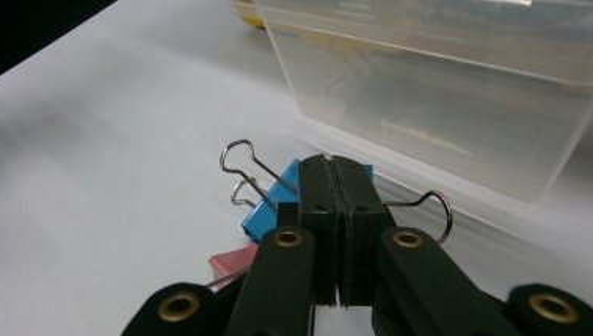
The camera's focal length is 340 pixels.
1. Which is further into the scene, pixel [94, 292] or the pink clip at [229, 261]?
Pixel [94, 292]
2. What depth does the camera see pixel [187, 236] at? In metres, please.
0.182 m
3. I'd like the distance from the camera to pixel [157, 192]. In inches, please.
8.2 in
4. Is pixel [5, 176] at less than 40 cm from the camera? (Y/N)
Y
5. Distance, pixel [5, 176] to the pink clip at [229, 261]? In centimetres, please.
23.7 cm
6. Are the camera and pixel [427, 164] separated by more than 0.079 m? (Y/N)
Y
